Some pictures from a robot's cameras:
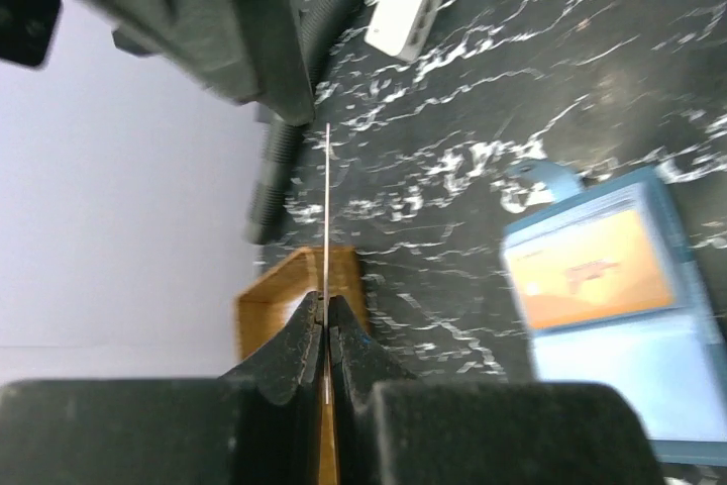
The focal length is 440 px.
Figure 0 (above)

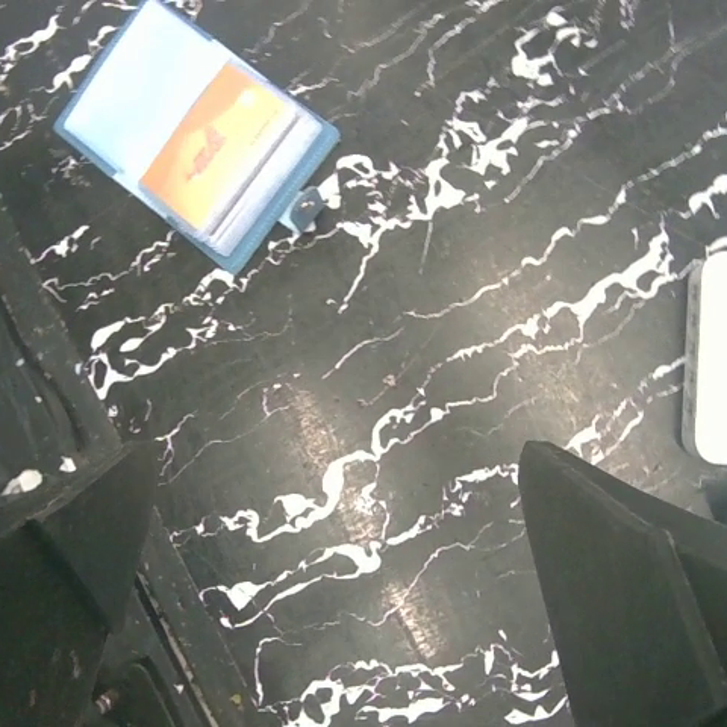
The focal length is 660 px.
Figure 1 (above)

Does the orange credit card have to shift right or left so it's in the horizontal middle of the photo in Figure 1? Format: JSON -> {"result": "right"}
